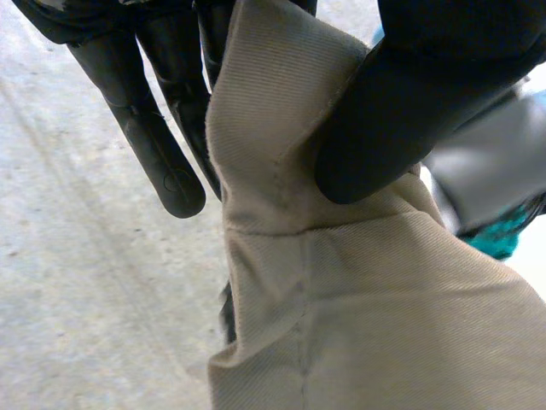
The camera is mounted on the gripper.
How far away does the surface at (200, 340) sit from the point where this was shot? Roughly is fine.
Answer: 72 centimetres.
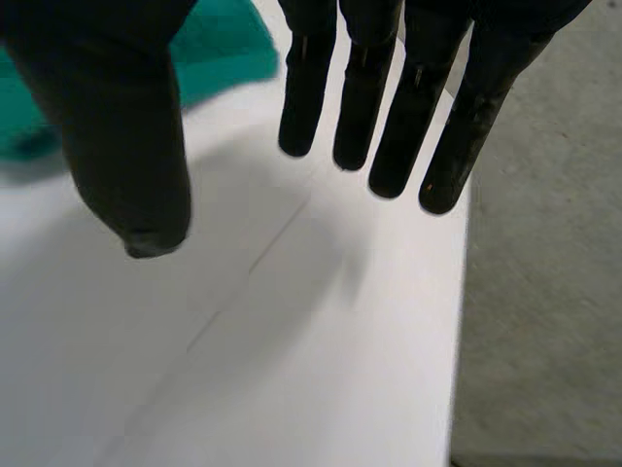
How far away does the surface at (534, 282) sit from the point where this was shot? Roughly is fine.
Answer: 72 centimetres.
